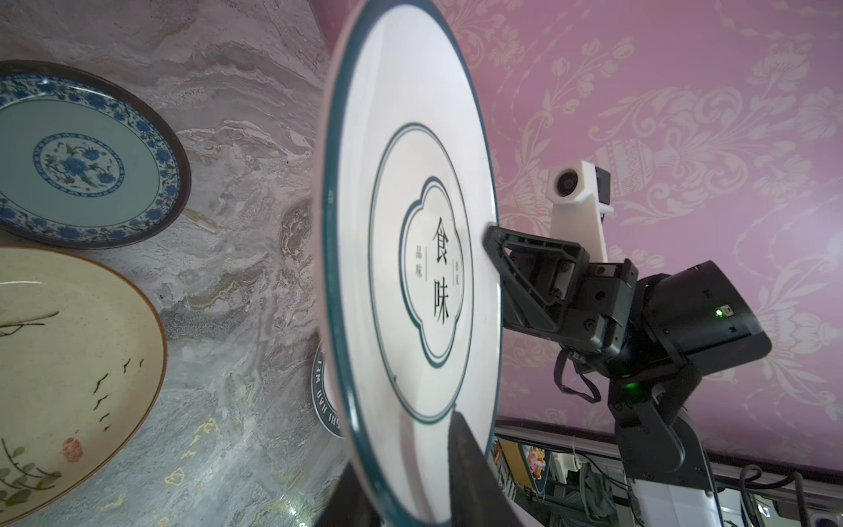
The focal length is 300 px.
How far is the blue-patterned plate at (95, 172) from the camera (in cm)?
26.3
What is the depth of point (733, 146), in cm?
37.9
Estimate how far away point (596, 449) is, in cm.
63.6
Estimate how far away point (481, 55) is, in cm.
47.4
